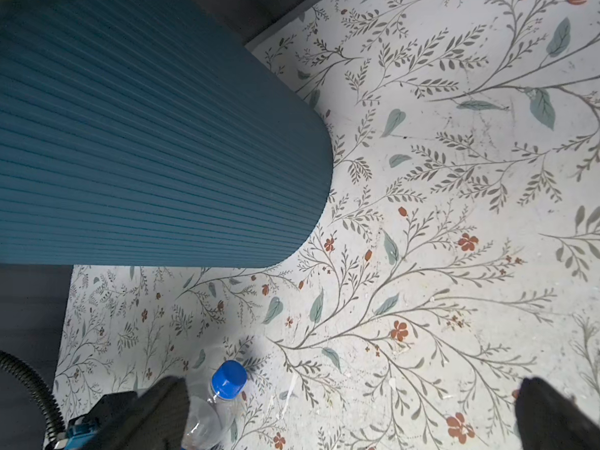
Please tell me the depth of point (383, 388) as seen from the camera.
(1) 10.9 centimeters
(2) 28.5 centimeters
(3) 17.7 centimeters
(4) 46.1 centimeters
(2)
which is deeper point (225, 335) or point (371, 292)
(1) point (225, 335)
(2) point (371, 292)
(1)
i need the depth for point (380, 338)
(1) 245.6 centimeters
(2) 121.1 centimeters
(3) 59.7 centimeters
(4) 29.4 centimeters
(4)
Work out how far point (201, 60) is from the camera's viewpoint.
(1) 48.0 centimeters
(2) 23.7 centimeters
(2)
